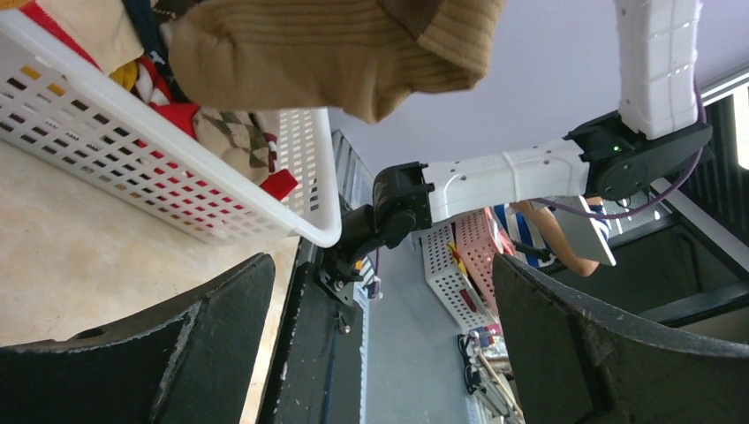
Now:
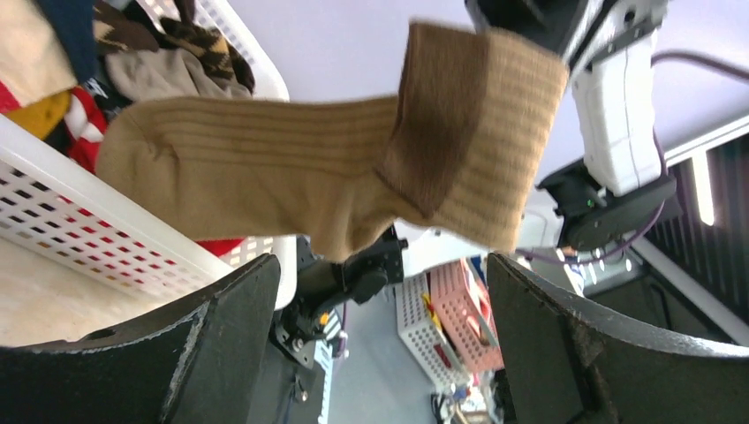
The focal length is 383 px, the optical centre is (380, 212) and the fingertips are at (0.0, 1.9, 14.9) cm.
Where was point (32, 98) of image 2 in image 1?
[111, 68]
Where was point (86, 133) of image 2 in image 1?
[154, 98]
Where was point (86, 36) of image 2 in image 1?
[146, 7]
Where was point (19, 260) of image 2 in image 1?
[117, 208]
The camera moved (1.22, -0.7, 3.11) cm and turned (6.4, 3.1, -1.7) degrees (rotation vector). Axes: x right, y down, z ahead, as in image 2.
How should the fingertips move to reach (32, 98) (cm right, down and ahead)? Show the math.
In image 1: (111, 68)
Lens distortion: small
Without the rotation = (111, 68) rotated by (-6.4, -3.1, 1.7) degrees = (93, 102)
Shift in x = 93 − 32 = 61 px
Pixels from centre = 93 − 380 = -287 px
Depth = (focal length × move right − pixels from centre × move ahead) / shift = (383 × 1.22 − (-287) × 3.11) / 61 = (467.26 − (-892.57)) / 61 = 1359.83 / 61 = 22.3 cm
Right of the camera ≈ -20.6 cm
Down from the camera ≈ -6.7 cm
From the fingertips = (right, down, depth) − fingertips = (-20.6, -6.7, 22.3) − (0.0, 1.9, 14.9) = (-20.6, -8.6, 7.4) cm
Is that point where the fingertips would close? no
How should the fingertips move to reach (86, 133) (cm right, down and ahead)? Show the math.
In image 1: (154, 98)
Lens distortion: small
Without the rotation = (154, 98) rotated by (-6.4, -3.1, 1.7) degrees = (135, 133)
Shift in x = 135 − 86 = 49 px
Pixels from centre = 135 − 380 = -245 px
Depth = (focal length × move right − pixels from centre × move ahead) / shift = (383 × 1.22 − (-245) × 3.11) / 49 = (467.26 − (-761.95)) / 49 = 1229.21 / 49 = 25.1 cm
Right of the camera ≈ -19.6 cm
Down from the camera ≈ -5.2 cm
From the fingertips = (right, down, depth) − fingertips = (-19.6, -5.2, 25.1) − (0.0, 1.9, 14.9) = (-19.6, -7.1, 10.2) cm
Is that point where the fingertips would close? no
